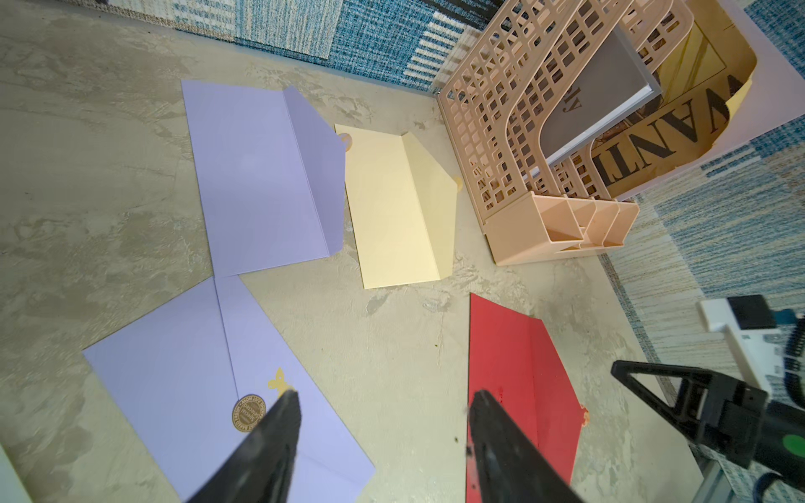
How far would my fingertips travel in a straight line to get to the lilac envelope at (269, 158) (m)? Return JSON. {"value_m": 0.300}
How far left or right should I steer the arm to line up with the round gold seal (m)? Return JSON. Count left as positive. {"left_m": 0.113}
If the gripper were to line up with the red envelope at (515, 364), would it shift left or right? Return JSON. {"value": "right"}
